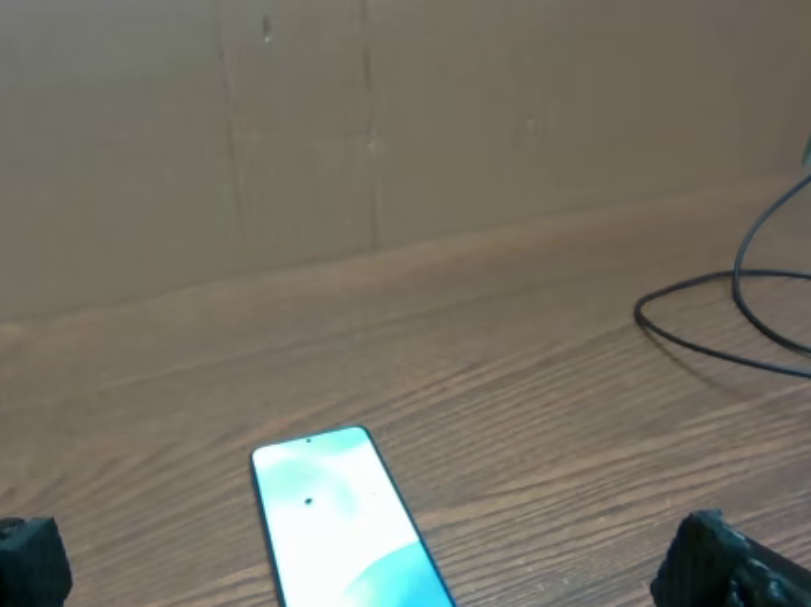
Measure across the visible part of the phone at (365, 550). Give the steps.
Real size ≈ 7.4 cm
Edge pixels: (274, 571), (420, 538)
Size in pixels = √((420 - 274)² + (571 - 538)²) = 150 px
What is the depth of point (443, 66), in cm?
62.1
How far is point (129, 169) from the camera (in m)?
0.56
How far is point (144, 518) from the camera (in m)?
0.34
